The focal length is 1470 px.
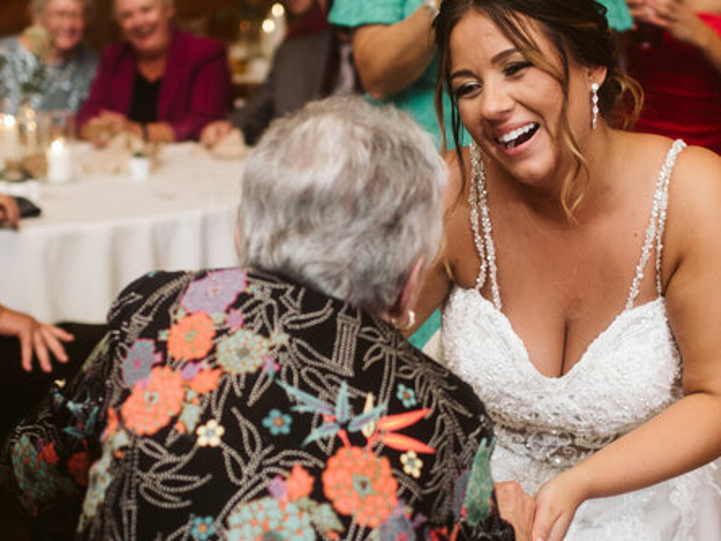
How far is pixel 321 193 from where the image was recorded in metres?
1.33

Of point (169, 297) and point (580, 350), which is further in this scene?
point (580, 350)

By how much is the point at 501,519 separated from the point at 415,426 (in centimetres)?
19

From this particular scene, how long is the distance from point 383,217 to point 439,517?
0.91 feet

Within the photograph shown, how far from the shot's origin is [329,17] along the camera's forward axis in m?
2.84

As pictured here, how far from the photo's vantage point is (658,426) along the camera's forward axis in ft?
5.95

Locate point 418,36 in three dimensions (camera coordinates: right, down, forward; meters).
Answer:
(0.10, -0.41, 2.62)

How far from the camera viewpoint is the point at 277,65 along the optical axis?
457 centimetres

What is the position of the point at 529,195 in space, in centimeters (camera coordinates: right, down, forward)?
(23, -10, 201)

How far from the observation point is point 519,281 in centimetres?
205

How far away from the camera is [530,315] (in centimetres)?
204

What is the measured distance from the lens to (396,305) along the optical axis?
1394mm

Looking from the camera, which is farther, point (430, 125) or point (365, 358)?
point (430, 125)

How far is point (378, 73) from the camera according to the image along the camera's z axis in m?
2.76

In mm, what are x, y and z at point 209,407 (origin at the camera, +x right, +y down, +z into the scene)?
(-129, 117, 1258)

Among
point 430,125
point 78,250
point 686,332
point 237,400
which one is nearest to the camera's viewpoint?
point 237,400

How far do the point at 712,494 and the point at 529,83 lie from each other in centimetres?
66

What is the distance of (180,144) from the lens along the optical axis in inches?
183

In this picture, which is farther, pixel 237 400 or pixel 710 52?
pixel 710 52

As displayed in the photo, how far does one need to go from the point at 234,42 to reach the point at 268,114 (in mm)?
4360

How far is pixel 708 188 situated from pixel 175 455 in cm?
94

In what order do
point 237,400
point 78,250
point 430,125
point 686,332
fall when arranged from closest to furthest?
point 237,400 < point 686,332 < point 430,125 < point 78,250

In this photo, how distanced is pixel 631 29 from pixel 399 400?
2010 mm
